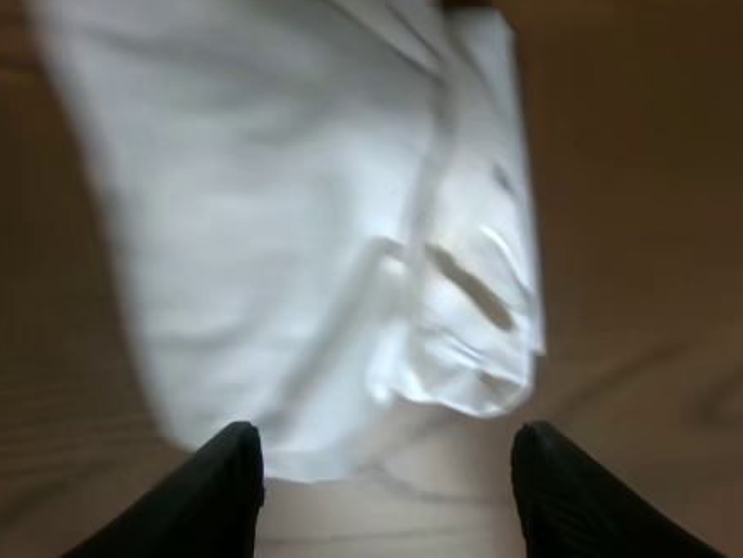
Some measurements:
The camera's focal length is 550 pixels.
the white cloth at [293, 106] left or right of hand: left
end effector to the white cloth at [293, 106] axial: 7 in
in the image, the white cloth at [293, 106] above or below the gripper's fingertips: above
